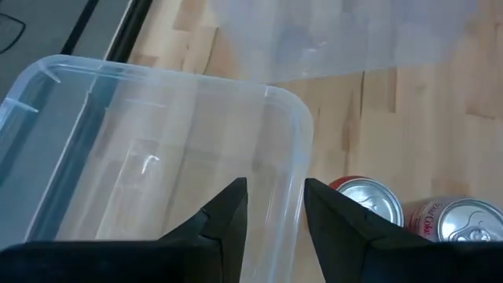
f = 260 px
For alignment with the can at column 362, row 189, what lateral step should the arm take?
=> Right: 72 mm
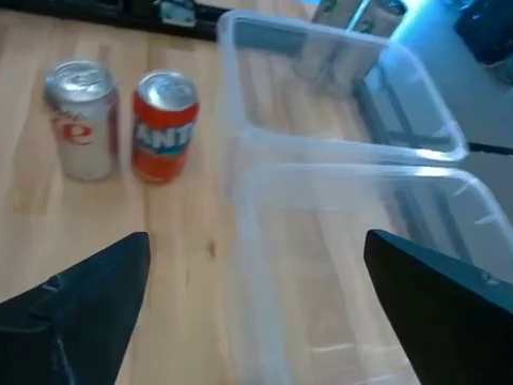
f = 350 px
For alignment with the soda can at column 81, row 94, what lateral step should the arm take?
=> Left: 142 mm
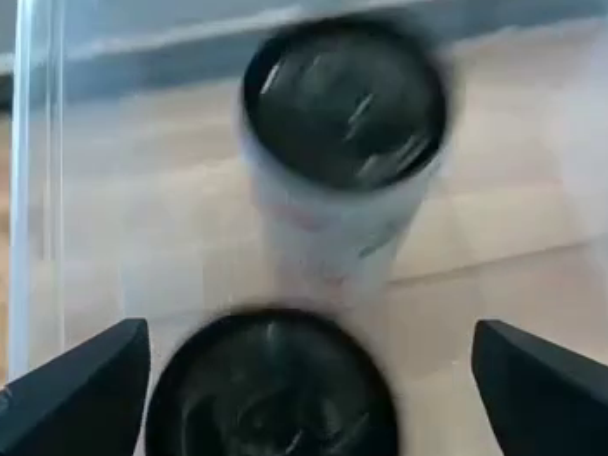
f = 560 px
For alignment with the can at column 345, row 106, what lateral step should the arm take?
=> Right: 11 mm
